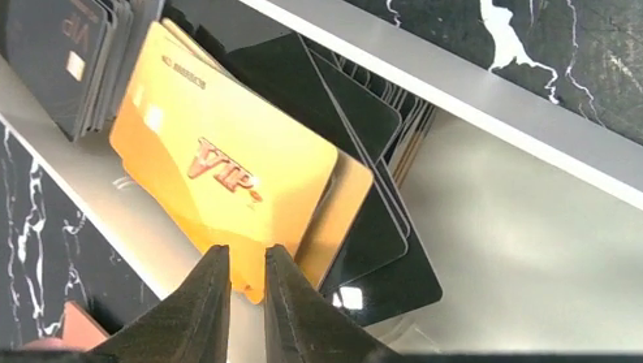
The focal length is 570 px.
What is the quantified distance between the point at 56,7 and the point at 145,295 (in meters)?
0.167

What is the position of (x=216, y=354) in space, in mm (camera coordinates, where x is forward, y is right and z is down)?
(101, -19, 32)

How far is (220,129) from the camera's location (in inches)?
6.85

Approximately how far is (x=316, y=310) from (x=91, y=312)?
29.5 centimetres

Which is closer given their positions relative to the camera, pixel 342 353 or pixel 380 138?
pixel 342 353

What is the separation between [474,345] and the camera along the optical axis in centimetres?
19.9

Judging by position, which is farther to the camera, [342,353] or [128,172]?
[128,172]

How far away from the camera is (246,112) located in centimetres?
16.7

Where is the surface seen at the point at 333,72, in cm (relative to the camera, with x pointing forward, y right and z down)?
(16.0, 0.3, -3.1)

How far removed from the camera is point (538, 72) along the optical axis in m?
0.186

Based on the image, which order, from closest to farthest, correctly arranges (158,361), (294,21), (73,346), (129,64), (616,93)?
(158,361) < (294,21) < (616,93) < (129,64) < (73,346)

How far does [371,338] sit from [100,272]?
0.952 feet

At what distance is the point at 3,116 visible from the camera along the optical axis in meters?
0.230

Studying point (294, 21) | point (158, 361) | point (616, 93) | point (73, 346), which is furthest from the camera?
point (73, 346)

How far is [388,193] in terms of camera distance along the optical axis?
156mm

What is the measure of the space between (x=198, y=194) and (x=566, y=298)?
0.119m

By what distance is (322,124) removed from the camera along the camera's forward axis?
16.2 centimetres

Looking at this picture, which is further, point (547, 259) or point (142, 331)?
point (547, 259)

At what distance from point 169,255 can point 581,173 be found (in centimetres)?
13.0

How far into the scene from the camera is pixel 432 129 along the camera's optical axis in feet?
0.665

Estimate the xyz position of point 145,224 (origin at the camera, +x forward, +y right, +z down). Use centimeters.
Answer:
(19.6, -6.3, 1.5)

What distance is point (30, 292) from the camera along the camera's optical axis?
39.4cm

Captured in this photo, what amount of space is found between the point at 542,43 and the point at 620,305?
81 millimetres
